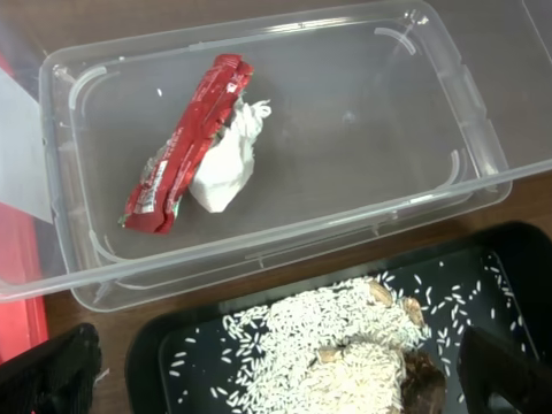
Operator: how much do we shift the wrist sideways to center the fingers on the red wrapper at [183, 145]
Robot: 5.7 centimeters left
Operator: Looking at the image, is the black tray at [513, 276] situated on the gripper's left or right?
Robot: right
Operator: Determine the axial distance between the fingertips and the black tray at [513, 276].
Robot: 14.6 centimeters
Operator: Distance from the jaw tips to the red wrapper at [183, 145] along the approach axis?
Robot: 14.3 centimeters
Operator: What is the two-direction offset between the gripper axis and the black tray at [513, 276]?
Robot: 16.5 centimeters right and 8.3 centimeters down
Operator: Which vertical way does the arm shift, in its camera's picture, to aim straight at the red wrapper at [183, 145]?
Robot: up
